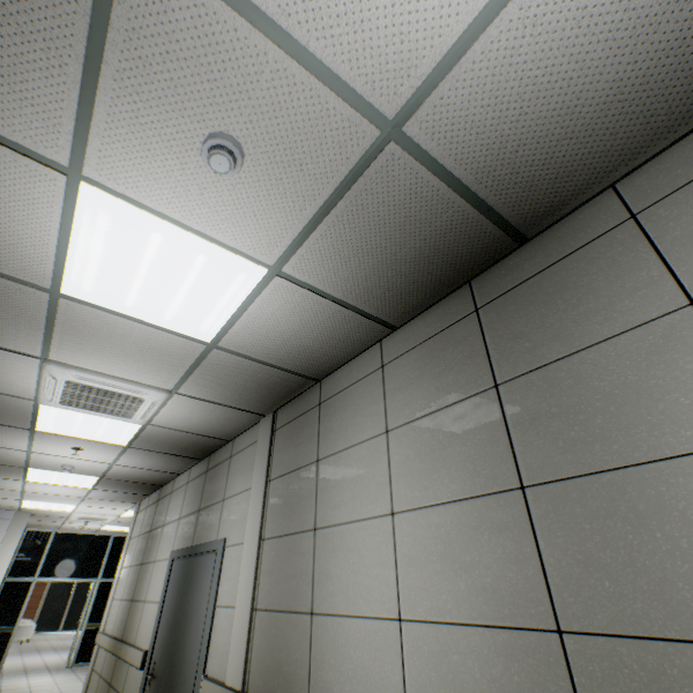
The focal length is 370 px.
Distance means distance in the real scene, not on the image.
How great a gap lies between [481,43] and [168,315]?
2.26m

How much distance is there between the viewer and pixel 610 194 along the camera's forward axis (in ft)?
5.60

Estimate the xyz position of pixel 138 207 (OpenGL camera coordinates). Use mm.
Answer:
(-1025, 686, -1801)

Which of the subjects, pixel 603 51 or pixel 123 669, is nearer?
pixel 603 51

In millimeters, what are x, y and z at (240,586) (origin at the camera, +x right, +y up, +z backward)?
(-909, -2054, -3221)

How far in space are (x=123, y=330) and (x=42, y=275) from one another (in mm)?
599

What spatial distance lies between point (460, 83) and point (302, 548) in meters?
2.92

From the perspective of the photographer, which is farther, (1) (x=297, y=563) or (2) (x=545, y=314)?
(1) (x=297, y=563)

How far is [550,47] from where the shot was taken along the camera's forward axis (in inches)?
49.3

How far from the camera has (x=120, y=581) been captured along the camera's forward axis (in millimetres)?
6943

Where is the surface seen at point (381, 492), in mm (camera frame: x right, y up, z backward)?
(214, -888, -2275)

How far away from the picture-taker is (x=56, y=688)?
319 inches

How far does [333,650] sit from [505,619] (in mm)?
1190

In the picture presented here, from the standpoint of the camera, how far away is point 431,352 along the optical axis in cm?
232

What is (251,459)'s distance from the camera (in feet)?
13.2

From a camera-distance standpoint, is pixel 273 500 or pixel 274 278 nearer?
pixel 274 278

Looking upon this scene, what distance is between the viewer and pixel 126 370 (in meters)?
3.14

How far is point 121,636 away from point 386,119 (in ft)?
25.1

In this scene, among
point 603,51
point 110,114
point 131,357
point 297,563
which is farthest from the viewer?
point 131,357

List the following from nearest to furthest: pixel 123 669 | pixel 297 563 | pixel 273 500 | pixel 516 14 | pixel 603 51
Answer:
pixel 516 14, pixel 603 51, pixel 297 563, pixel 273 500, pixel 123 669

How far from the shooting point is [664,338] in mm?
1364

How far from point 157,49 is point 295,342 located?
1.85m

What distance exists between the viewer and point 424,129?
4.86ft
